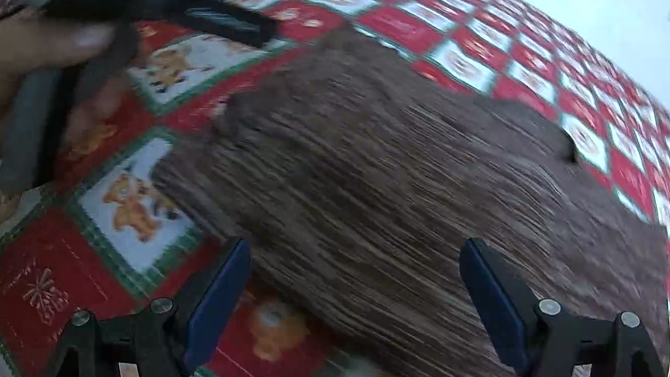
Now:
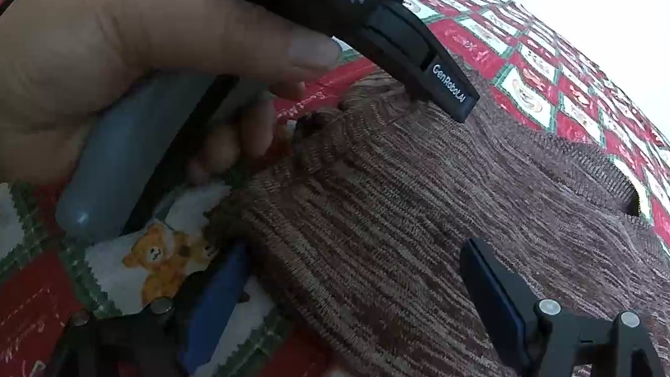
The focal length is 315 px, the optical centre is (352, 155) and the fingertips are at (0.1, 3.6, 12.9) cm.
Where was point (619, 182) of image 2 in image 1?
[554, 132]
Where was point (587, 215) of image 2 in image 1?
[496, 160]
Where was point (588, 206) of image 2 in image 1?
[499, 153]
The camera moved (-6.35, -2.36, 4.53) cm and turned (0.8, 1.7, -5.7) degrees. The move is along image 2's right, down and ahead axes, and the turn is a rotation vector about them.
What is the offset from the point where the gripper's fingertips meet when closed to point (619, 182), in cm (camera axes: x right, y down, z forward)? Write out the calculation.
Match in image 1: (554, 132)
Lens distortion: too large to triangulate
Depth by eye ≈ 21.6 cm
Right of the camera ≈ 25.3 cm
Down from the camera ≈ 2.5 cm
From the fingertips = (right, down, depth) − fingertips = (25.3, 2.5, 21.6) − (0.1, 3.6, 12.9) = (25.2, -1.1, 8.7) cm
Between the fingers? no
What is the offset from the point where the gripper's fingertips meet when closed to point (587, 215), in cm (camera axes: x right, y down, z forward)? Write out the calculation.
Match in image 1: (496, 160)
Lens distortion: too large to triangulate
Depth by eye ≈ 17.5 cm
Right of the camera ≈ 16.8 cm
Down from the camera ≈ 4.3 cm
From the fingertips = (right, down, depth) − fingertips = (16.8, 4.3, 17.5) − (0.1, 3.6, 12.9) = (16.7, 0.7, 4.6) cm
Between the fingers? no
